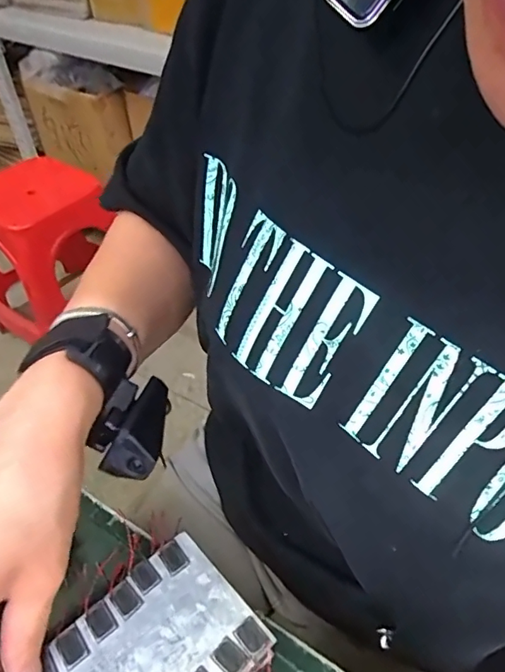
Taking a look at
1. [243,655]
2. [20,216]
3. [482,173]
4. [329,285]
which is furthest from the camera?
[20,216]

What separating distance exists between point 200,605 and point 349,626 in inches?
5.88

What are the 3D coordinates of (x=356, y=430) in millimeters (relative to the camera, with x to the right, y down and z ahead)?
(45, 40, 212)

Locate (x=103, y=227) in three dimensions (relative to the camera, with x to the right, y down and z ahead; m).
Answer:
(-0.377, -0.273, 1.249)

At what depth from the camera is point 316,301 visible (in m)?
0.20

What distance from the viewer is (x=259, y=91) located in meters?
0.21

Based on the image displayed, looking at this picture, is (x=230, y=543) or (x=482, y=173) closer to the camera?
(x=482, y=173)

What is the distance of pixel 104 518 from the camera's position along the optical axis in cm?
33.8

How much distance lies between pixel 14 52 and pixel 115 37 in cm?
41.5

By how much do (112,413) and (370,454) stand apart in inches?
6.02

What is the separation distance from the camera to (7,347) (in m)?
1.38

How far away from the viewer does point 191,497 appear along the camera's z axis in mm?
466

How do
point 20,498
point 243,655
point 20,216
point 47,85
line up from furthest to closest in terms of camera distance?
point 47,85 → point 20,216 → point 243,655 → point 20,498

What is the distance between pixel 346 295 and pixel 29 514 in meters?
0.17

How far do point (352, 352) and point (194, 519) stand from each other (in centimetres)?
32.2

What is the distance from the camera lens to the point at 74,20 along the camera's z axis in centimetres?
118.7

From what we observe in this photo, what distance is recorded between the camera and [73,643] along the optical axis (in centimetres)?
26.1

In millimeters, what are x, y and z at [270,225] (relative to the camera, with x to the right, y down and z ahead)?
(7, -46, 206)

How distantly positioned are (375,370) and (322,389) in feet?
0.08

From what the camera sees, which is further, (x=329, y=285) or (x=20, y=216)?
(x=20, y=216)

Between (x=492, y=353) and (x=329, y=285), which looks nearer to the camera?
(x=492, y=353)

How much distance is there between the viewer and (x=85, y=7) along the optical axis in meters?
1.19

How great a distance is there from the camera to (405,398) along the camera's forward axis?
19.6 cm
